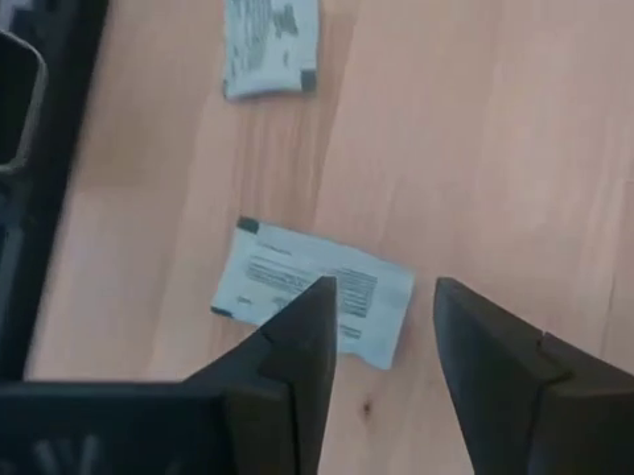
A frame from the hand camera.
does the spot at pixel column 425, row 174 sit closer to the lens than the spot at pixel column 36, row 195 does
Yes
In this image, is the spot at pixel column 138, row 355 over 20 centimeters away from the camera?
No
Say the depth of the sachets located at column 287, row 269. Roughly is fine.
The depth is 14 centimeters.
Estimate how far the spot at pixel column 36, row 195 lies from the sachets located at column 287, row 269 in the physical scene. Roughly is fine.
Roughly 10 centimeters.
Tell me if the spot at pixel column 404, row 73 is beyond 7 centimeters from the camera.
Yes
Could you check if the spot at pixel column 509, row 99 is closer to the camera than 23 centimeters?
Yes
